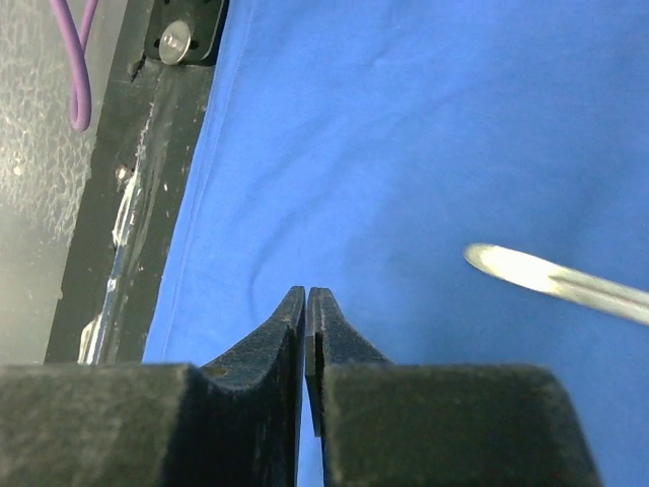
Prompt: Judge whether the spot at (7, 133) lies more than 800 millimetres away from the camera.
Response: no

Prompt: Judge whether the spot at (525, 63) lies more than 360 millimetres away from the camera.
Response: no

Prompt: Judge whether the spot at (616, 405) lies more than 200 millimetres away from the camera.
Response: no

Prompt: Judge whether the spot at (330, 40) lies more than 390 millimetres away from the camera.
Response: no

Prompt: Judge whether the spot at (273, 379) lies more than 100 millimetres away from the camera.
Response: no

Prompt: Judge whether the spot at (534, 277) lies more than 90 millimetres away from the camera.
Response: yes

